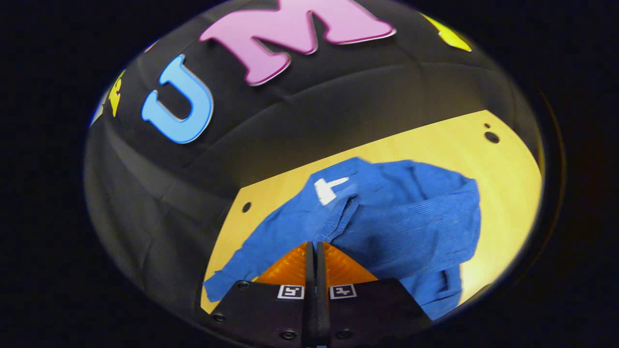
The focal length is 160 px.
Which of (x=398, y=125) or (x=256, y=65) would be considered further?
(x=398, y=125)

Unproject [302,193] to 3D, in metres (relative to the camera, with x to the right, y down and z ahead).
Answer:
(-0.023, 0.049, 0.422)

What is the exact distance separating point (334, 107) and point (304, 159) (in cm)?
22.3

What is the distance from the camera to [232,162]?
51.8cm

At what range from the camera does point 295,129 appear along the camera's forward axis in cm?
40.5

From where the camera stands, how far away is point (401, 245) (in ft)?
0.486

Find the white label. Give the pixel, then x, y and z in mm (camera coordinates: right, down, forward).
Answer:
(327, 188), at (43, 31, 384)

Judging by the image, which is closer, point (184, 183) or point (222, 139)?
point (222, 139)

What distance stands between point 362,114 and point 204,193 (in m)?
0.844

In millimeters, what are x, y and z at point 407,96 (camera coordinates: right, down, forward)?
(246, -235, 281)

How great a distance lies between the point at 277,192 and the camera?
0.507 metres

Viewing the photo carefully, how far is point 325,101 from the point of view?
329 millimetres

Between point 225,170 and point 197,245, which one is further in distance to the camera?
point 197,245

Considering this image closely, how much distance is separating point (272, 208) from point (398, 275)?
406 mm

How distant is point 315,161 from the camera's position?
515 mm

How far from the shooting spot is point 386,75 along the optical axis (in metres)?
0.245

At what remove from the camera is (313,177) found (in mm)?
445

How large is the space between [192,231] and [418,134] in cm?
118.4
